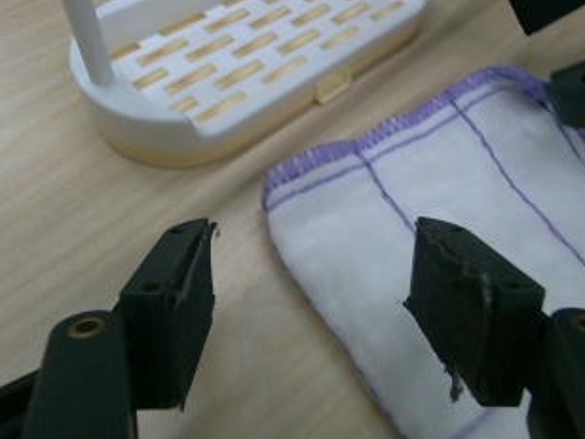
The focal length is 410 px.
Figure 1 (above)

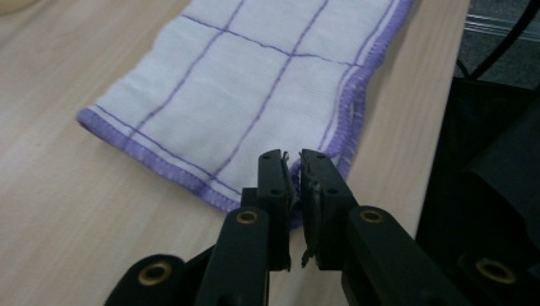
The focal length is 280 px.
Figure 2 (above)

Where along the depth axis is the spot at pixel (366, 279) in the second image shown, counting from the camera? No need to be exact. Around 6 centimetres.
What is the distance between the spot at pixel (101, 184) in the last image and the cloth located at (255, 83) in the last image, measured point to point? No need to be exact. It's about 10 centimetres.
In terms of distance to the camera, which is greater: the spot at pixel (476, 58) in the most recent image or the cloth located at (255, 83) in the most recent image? The spot at pixel (476, 58) in the most recent image is more distant.
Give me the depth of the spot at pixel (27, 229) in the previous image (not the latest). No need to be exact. Roughly 13 centimetres.
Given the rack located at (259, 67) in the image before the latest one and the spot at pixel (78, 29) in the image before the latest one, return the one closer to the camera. The spot at pixel (78, 29) in the image before the latest one is in front.
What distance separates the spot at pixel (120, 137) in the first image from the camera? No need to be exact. It's about 14 centimetres away.
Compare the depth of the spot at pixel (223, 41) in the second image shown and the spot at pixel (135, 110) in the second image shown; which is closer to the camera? It's the spot at pixel (135, 110) in the second image shown.
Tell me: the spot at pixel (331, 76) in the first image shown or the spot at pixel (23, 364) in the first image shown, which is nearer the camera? Should be the spot at pixel (23, 364) in the first image shown.
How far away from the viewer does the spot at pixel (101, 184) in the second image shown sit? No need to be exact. Close to 14 centimetres.
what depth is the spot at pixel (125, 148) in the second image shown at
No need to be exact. Looks like 13 centimetres.
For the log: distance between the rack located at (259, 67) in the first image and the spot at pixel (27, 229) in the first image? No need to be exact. Around 10 centimetres, point to point.
